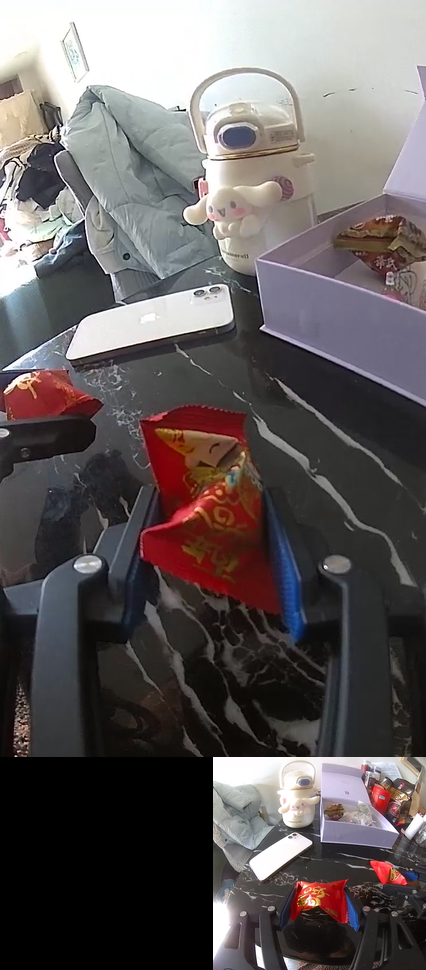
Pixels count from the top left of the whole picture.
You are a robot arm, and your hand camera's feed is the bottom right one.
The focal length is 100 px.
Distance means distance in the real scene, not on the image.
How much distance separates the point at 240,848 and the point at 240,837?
0.11 meters

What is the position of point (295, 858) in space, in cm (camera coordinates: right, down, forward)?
(-5.2, -1.0, 20.9)

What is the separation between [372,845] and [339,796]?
255 millimetres

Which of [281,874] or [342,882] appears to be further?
[281,874]

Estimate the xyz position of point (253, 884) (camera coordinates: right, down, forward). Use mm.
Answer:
(-128, 42, 163)

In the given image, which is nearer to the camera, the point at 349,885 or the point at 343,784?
the point at 349,885

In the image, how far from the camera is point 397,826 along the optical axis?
371 mm

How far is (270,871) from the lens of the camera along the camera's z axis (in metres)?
0.18

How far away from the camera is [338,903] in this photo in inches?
3.84

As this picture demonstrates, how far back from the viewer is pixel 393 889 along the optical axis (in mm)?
106

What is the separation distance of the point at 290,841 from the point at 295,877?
0.09 meters

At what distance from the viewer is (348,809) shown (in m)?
0.38

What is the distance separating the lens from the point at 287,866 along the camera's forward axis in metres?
0.20

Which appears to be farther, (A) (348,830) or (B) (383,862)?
(A) (348,830)

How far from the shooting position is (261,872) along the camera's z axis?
173mm

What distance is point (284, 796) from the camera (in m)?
0.20

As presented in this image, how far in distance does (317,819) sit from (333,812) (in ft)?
0.22
